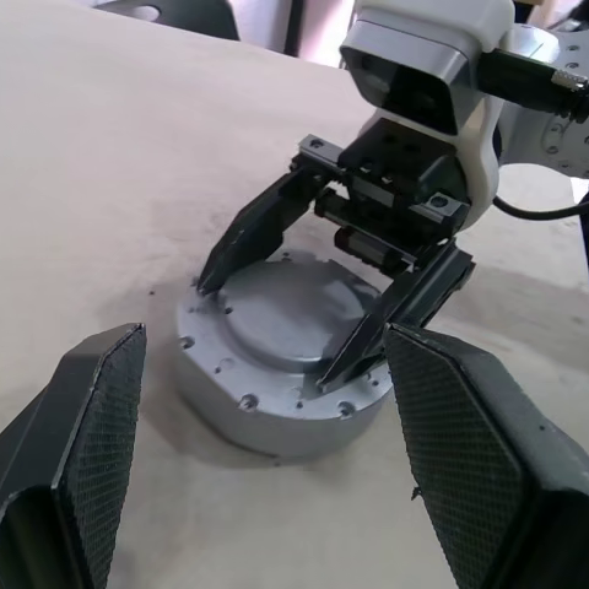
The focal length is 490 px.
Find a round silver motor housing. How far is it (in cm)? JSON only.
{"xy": [258, 340], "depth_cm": 17.4}
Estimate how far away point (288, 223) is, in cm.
21.5
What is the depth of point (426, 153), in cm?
17.1
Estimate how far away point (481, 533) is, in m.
0.066
